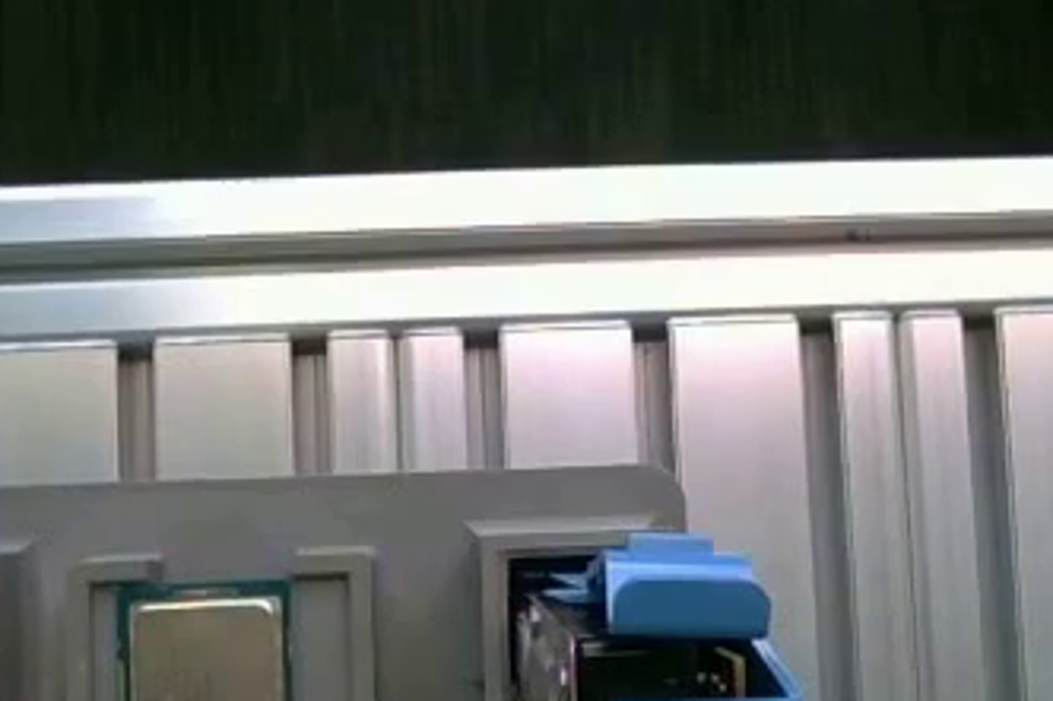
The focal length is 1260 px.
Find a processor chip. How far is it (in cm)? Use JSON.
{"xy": [204, 648], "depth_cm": 26.2}
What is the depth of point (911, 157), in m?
1.134
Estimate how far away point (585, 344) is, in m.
0.292
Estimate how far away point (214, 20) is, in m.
1.093
